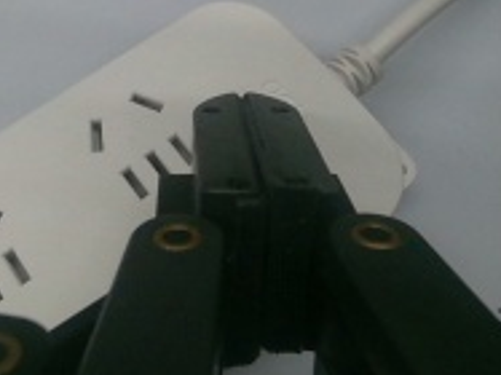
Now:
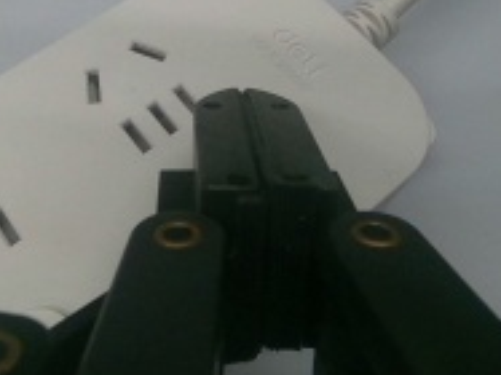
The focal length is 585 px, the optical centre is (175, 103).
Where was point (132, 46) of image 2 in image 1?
[132, 97]
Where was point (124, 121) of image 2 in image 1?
[124, 169]
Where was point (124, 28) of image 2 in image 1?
[125, 80]
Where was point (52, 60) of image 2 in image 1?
[59, 110]
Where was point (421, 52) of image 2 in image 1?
[406, 91]
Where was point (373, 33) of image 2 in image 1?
[357, 79]
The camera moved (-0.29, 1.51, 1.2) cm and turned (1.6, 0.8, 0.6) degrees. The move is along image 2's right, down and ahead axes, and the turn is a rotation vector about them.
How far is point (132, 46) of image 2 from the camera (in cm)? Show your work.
Same point in image 1: (132, 97)
Lens distortion: small
With the camera's turn undone = (132, 97) rotated by (-1.6, -0.8, -0.6) degrees = (124, 114)
Disparity in y = 114 - 46 = 68 px
Pixels from centre = 114 - 103 = 11 px
Depth = (focal length × move down - pixels from centre × move ahead) / disparity = (585 × 1.51 - 11 × 1.2) / 68 = (883.35 - 13.2) / 68 = 870.15 / 68 = 12.8 cm
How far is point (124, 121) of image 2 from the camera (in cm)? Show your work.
Same point in image 1: (124, 169)
Lens distortion: small
With the camera's turn undone = (124, 169) rotated by (-1.6, -0.8, -0.6) degrees = (116, 186)
Disparity in y = 186 - 121 = 65 px
Pixels from centre = 186 - 103 = 83 px
Depth = (focal length × move down - pixels from centre × move ahead) / disparity = (585 × 1.51 - 83 × 1.2) / 65 = (883.35 - 99.6) / 65 = 783.75 / 65 = 12.1 cm
